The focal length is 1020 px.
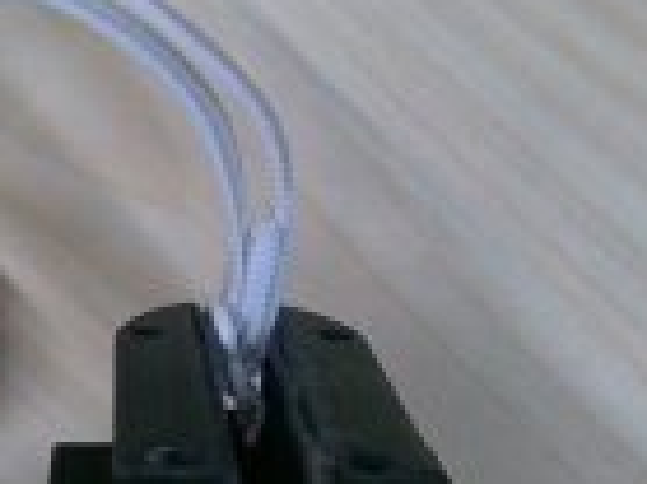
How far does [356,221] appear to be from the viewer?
0.516ft

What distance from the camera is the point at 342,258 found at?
156 mm

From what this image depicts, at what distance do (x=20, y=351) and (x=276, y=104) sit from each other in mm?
55

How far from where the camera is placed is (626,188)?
16.2cm

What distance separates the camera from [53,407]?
147 mm

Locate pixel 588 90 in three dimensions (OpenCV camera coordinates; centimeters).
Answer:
(3.9, -2.2, 16.5)

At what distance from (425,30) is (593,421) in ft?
0.209

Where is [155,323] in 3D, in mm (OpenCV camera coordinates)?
(-18, 9, 107)

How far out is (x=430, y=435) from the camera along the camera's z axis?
15.2 cm

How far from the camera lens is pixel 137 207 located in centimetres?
15.4

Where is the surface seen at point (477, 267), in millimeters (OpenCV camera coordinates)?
(22, 4, 158)

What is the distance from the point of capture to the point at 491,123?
0.533ft

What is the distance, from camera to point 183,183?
0.510 ft

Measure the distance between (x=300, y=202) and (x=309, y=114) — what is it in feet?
0.046

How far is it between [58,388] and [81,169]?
34 mm

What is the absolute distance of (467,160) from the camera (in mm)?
161

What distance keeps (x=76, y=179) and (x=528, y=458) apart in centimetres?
7.9
